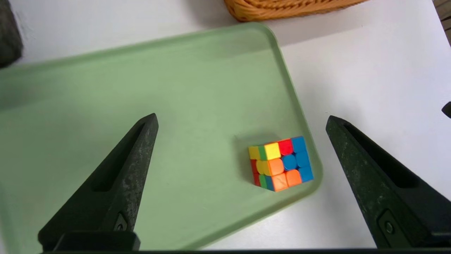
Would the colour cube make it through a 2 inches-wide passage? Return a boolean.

false

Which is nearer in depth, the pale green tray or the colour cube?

the colour cube

